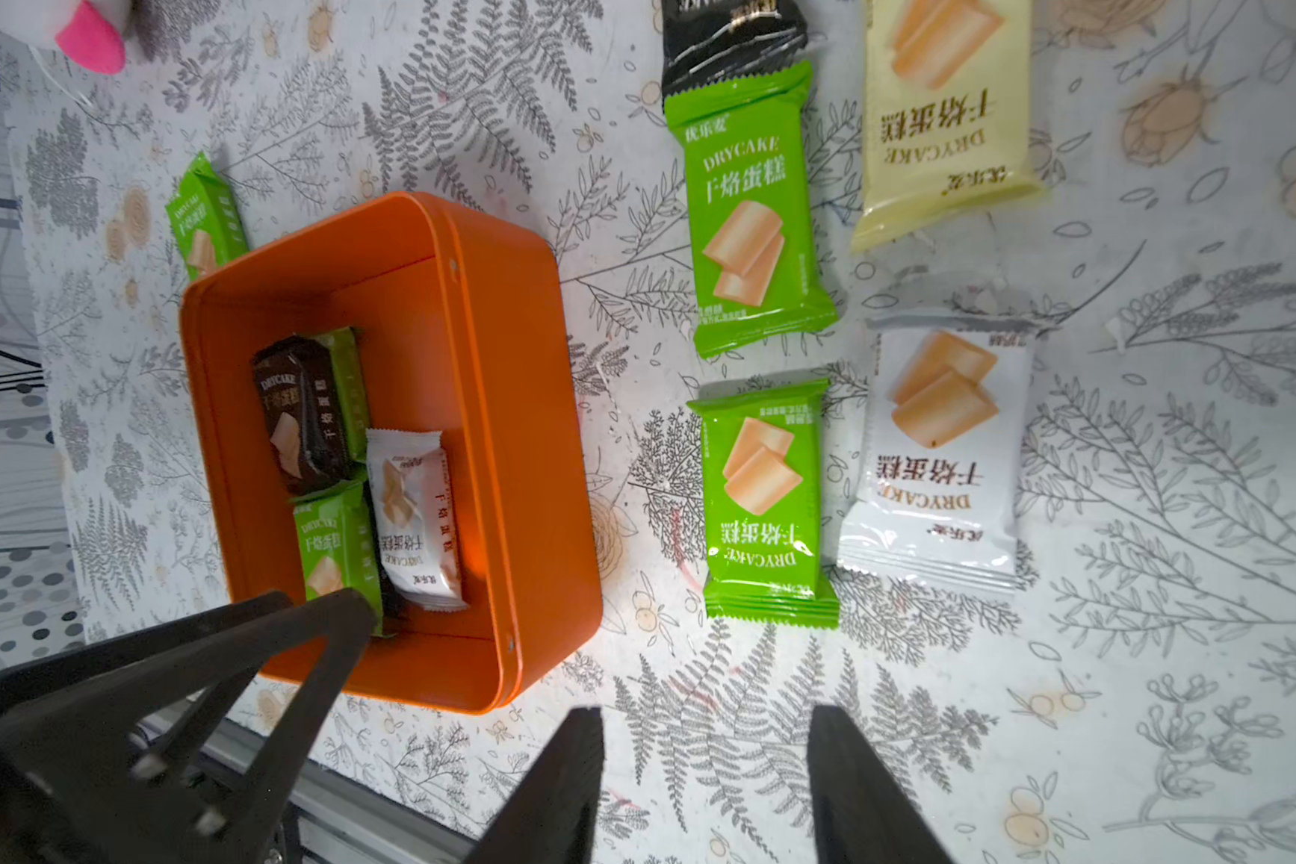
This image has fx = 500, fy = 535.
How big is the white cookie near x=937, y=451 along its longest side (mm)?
Around 82 mm, longest side.
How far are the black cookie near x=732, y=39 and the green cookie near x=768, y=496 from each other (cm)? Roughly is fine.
~14 cm
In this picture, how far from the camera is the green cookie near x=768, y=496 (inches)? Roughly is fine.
Its depth is about 7 in.
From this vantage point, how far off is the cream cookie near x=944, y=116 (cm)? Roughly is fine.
It's 14 cm away.
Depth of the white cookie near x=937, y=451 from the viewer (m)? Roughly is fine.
Close to 0.15 m.
